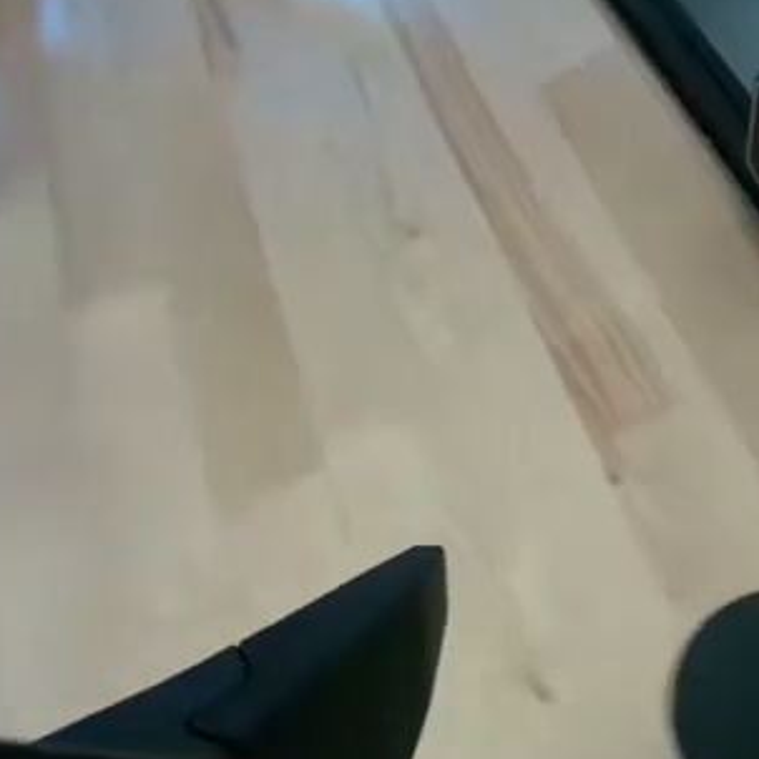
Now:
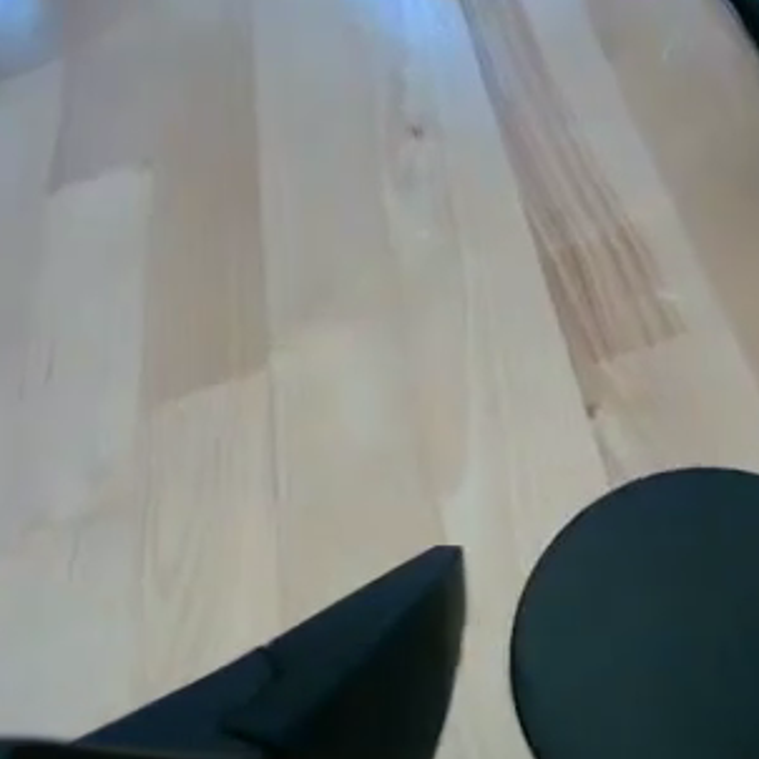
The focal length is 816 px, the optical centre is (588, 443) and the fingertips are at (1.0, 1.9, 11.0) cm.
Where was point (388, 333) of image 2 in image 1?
[427, 428]
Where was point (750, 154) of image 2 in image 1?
[709, 236]
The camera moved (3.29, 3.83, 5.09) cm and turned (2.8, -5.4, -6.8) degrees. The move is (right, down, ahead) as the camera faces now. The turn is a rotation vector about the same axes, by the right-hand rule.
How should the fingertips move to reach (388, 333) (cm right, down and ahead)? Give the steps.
In image 1: (427, 428)
Lens distortion: small
Without the rotation = (427, 428) rotated by (-2.8, 5.4, 6.8) degrees = (506, 454)
Shift in y = 454 - 333 = 121 px
Pixels from centre = 454 - 443 = 11 px
Depth = (focal length · move down - pixels from centre · move ahead) / shift = (816 · 3.83 - 11 · 5.09) / 121 = (3125.28 - 55.99) / 121 = 3069.29 / 121 = 25.4 cm
Right of the camera = (x - centre x) · depth / focal length = (388 - 588) · 25.4 / 816 = -6.2 cm
Down from the camera = (y - centre y) · depth / focal length = (333 - 443) · 25.4 / 816 = -3.4 cm
Offset = (right, down, depth) - fingertips = (-6.2, -3.4, 25.4) - (1.0, 1.9, 11.0) = (-7.2, -5.3, 14.4) cm
Between the fingers? no
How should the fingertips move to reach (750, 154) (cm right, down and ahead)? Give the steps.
In image 1: (709, 236)
Lens distortion: small
Without the rotation = (709, 236) rotated by (-2.8, 5.4, 6.8) degrees = (809, 295)
Shift in y = 295 - 154 = 141 px
Pixels from centre = 295 - 443 = -148 px
Depth = (focal length · move down - pixels from centre · move ahead) / shift = (816 · 3.83 - (-148) · 5.09) / 141 = (3125.28 - (-753.32)) / 141 = 3878.6 / 141 = 27.5 cm
Right of the camera = (x - centre x) · depth / focal length = (750 - 588) · 27.5 / 816 = 5.5 cm
Down from the camera = (y - centre y) · depth / focal length = (154 - 443) · 27.5 / 816 = -9.7 cm
Offset = (right, down, depth) - fingertips = (5.5, -9.7, 27.5) - (1.0, 1.9, 11.0) = (4.5, -11.6, 16.5) cm
Between the fingers? no
